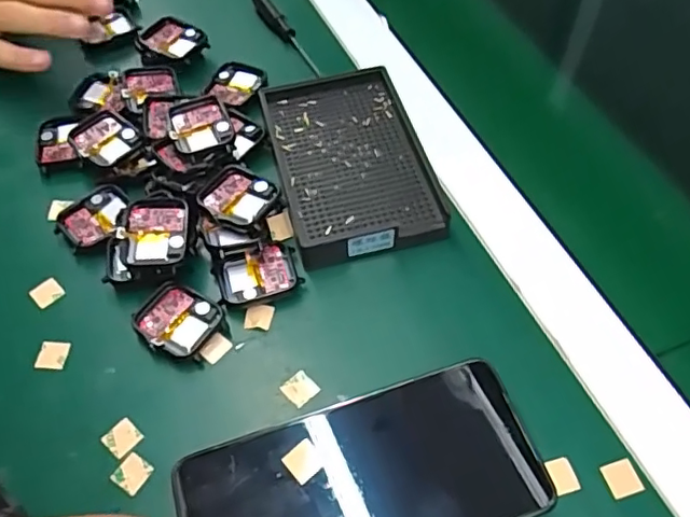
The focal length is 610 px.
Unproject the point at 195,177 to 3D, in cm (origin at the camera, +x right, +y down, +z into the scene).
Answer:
(-9.0, -4.9, 37.0)

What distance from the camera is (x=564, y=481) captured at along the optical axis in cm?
28.8

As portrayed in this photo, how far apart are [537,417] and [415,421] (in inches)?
2.47

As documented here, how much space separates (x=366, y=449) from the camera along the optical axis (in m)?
0.290

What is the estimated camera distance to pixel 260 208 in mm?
356

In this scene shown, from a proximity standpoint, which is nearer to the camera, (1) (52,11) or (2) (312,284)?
(2) (312,284)

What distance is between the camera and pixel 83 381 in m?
0.324

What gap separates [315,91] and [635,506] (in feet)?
1.022

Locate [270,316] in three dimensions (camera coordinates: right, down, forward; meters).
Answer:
(-0.042, 0.032, 0.344)

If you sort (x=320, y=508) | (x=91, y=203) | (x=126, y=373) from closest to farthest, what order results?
(x=320, y=508) < (x=126, y=373) < (x=91, y=203)

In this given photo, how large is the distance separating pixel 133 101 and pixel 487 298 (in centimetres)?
26.3

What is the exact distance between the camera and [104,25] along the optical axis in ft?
1.575

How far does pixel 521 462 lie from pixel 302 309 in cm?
14.1

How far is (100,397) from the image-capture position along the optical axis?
12.50 inches

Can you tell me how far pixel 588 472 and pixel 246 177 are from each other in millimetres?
245

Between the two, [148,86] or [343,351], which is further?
[148,86]

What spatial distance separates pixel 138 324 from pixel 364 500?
0.152m

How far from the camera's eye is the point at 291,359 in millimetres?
330

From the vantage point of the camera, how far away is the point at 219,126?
37.9 centimetres

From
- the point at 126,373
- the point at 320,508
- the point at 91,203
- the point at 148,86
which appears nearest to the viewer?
the point at 320,508

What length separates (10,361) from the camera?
0.330 m

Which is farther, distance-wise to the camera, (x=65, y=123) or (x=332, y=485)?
(x=65, y=123)

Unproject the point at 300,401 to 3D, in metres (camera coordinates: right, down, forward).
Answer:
(-0.023, 0.074, 0.315)
